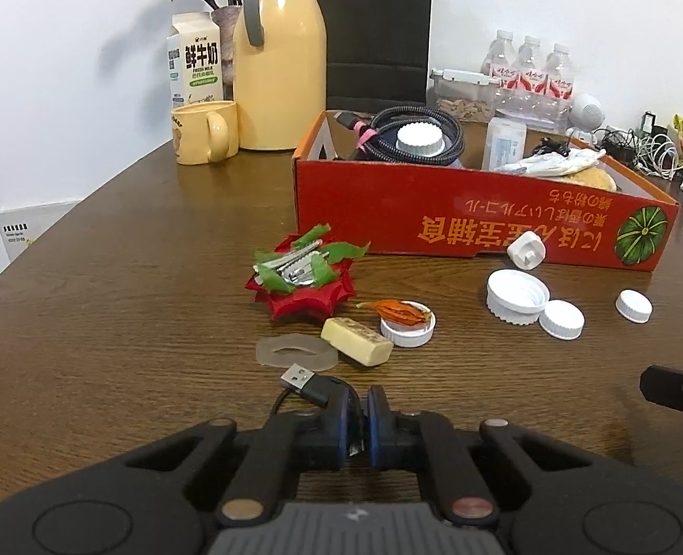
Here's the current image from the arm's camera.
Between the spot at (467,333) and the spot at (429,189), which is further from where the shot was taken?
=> The spot at (429,189).
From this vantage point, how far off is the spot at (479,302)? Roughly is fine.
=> About 0.24 metres.
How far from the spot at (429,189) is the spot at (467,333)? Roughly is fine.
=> About 0.10 metres.
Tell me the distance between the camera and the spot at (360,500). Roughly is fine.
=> About 0.13 metres.
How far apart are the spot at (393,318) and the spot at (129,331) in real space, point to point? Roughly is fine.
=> About 0.16 metres.
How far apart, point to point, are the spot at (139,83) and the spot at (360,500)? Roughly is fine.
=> About 0.88 metres.
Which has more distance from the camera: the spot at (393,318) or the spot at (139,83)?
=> The spot at (139,83).
